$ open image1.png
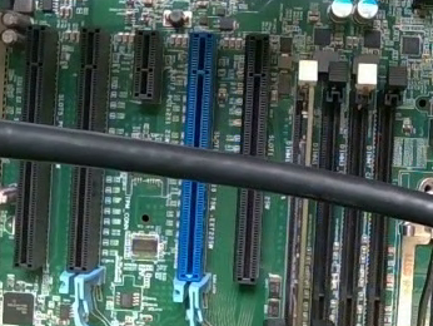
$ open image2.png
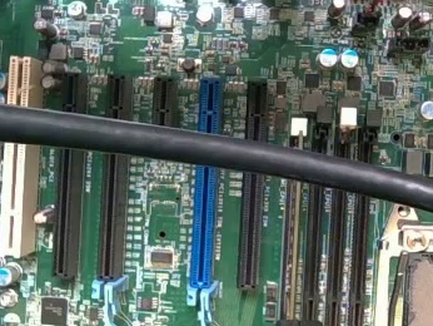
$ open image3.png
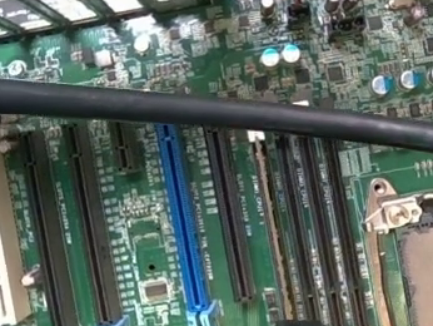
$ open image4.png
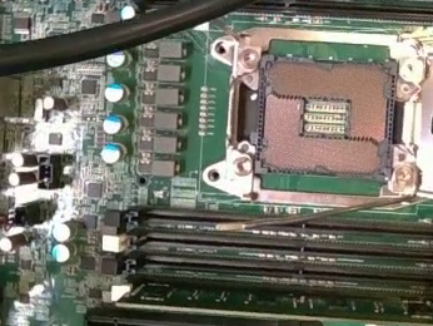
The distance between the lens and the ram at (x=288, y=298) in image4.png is 208 millimetres.
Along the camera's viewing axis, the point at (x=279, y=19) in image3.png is 220 millimetres out.
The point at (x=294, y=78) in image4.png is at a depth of 213 millimetres.
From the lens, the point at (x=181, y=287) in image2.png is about 227 millimetres away.
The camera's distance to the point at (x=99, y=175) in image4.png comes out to 229 millimetres.
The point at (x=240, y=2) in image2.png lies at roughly 222 millimetres from the camera.
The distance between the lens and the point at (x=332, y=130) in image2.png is 215 millimetres.
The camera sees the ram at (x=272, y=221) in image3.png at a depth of 220 millimetres.
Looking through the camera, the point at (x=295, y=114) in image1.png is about 184 millimetres away.
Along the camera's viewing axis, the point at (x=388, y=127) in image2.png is 215 millimetres out.
